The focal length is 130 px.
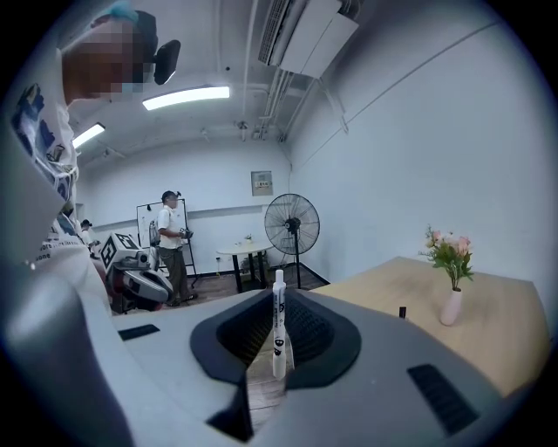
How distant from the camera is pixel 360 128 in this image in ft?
3.398

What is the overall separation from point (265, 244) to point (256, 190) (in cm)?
127.6

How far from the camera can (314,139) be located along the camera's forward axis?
1869 millimetres

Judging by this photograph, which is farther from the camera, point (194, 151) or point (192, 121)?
point (194, 151)

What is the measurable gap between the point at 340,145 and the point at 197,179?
269.7cm

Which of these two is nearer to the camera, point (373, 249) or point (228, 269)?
point (373, 249)

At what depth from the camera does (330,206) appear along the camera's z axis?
1723 millimetres

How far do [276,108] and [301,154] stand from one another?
981 millimetres

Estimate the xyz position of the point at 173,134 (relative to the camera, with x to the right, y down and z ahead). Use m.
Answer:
(-2.243, -1.873, 2.004)

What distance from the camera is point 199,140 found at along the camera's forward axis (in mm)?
2420

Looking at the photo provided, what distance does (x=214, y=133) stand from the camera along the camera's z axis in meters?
2.342

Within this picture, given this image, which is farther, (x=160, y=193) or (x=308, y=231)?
(x=160, y=193)

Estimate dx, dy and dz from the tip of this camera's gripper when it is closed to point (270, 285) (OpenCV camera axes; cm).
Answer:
(-15.8, 103.0, 202.2)

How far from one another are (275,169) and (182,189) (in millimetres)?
2092

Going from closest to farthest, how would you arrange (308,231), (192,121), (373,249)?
(373,249), (308,231), (192,121)

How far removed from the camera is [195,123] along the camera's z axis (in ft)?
6.543

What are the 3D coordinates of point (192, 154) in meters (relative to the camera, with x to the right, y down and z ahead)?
(-1.942, -1.516, 2.393)

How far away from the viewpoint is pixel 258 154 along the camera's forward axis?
2785 millimetres

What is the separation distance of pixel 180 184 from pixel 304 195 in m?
2.607

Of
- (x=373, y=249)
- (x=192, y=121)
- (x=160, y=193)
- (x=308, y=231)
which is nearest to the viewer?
(x=373, y=249)

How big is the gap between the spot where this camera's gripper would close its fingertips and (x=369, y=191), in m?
1.354

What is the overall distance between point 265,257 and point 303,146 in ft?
7.696

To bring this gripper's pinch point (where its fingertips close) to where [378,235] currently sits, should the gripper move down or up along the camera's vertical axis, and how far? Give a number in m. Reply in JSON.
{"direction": "down", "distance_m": 0.061}

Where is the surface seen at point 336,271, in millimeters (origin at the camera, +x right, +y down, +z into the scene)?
(790, 674, 1694)

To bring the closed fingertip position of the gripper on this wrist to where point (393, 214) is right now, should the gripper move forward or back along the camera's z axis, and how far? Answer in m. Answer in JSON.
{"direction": "forward", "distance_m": 0.769}

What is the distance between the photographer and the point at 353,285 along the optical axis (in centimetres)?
60.5

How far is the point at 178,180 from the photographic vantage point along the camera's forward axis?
7.624 ft
